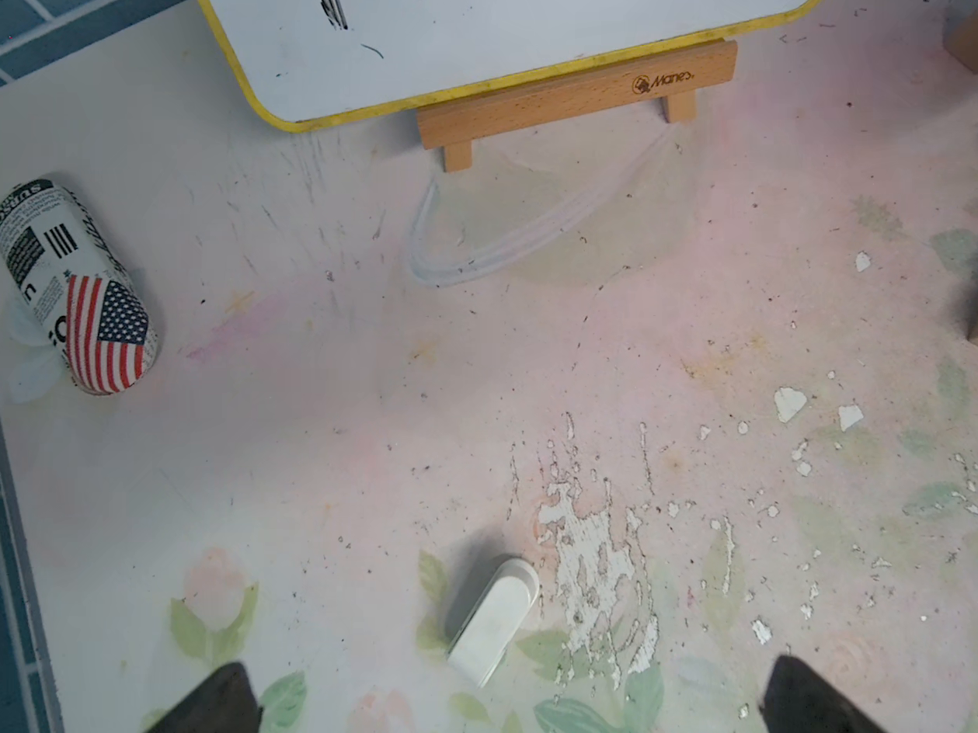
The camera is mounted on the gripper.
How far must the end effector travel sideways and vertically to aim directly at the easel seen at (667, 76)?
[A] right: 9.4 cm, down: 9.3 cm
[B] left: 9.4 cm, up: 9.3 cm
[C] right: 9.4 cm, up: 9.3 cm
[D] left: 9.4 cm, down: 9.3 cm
C

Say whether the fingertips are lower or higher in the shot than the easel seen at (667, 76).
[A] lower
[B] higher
A

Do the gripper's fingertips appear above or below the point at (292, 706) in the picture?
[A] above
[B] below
A

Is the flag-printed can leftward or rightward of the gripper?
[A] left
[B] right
A

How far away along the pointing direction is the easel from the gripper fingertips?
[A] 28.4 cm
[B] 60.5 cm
A

